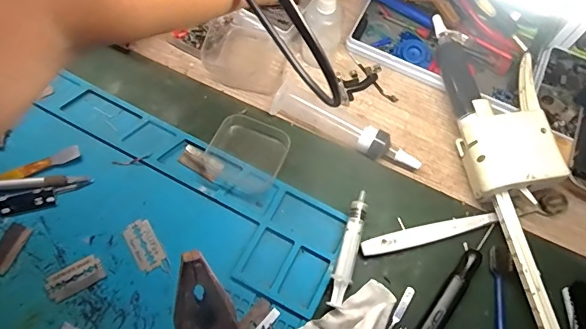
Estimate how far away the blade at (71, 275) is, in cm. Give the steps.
Edges: (46, 293), (101, 264)
Real size ≈ 4.7 cm
Size in the image = √((101 − 46)² + (293 − 264)²) = 62 px
Focal length ≈ 430 px
Depth = focal length × real size ÷ size in the image = 430 × 4.7 ÷ 62 = 32.6 cm
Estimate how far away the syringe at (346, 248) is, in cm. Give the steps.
Edges: (361, 190), (335, 307)
Real size ≈ 9.4 cm
Size in the image = √((361 − 335)² + (307 − 190)²) = 120 px
Depth = focal length × real size ÷ size in the image = 430 × 9.4 ÷ 120 = 33.7 cm
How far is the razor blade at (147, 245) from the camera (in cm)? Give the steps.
Edges: (132, 222), (156, 268)
Real size ≈ 4.1 cm
Size in the image = √((156 − 132)² + (268 − 222)²) = 52 px
Depth = focal length × real size ÷ size in the image = 430 × 4.1 ÷ 52 = 33.9 cm
